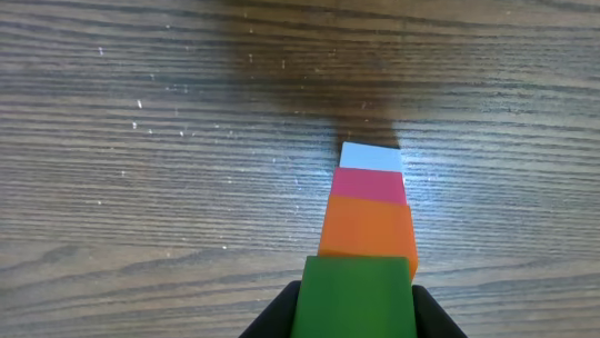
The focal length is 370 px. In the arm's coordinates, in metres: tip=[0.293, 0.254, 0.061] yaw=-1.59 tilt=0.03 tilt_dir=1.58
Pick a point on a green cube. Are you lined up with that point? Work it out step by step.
Green cube: at (355, 302)
Going straight down, the gripper lands at: (362, 176)
Offset right in the image ~ 0.001 m
Offset up in the image ~ 0.014 m (measured parallel to the ground, though from here the point appears below the landing spot)
Image right, in the arm's axes = (cos(yaw), sin(yaw)) = (cos(-1.59), sin(-1.59)) = (-0.019, -1.000)
Image up, in the arm's axes = (-sin(yaw), cos(yaw)) = (1.000, -0.019)
Move = offset right * image right + offset up * image up = 0.001 * (-0.019, -1.000) + 0.014 * (1.000, -0.019) = (0.014, -0.001) m
New position = tip + move = (0.293, 0.254) + (0.014, -0.001) = (0.307, 0.253) m
Distance to move = sqrt(0.014**2 + (-0.001)**2) = 0.014 m
Lined up (within 0.02 m)? 0.014 < 0.02, so yes
